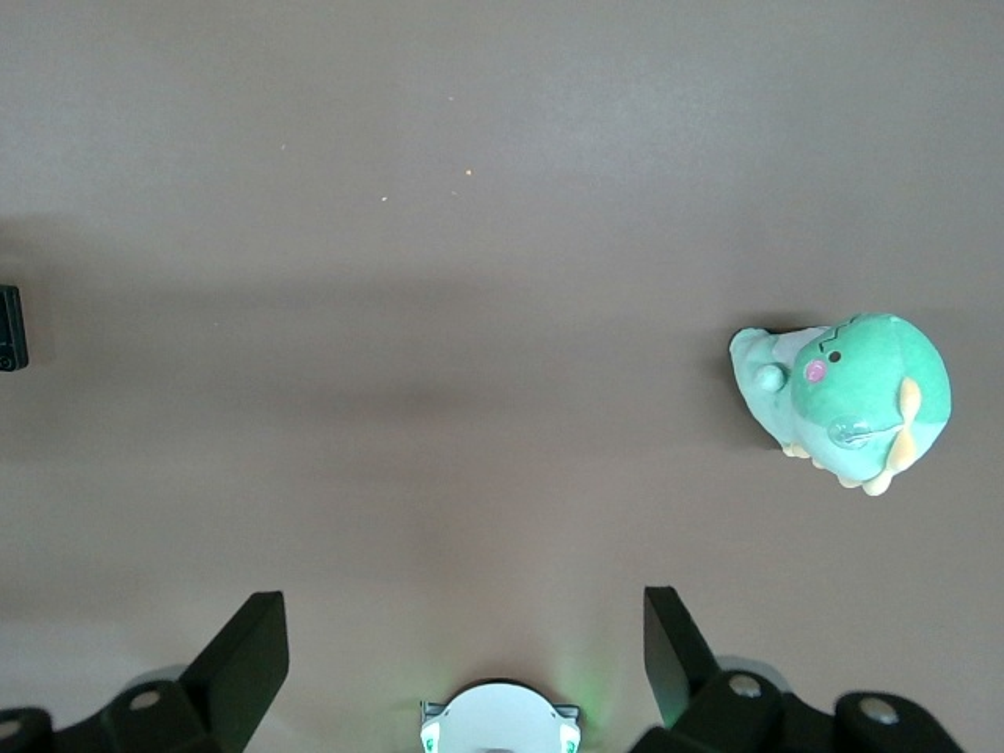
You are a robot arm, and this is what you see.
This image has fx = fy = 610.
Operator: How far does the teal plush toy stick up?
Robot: 181 millimeters
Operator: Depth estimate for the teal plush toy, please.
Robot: 422 millimeters
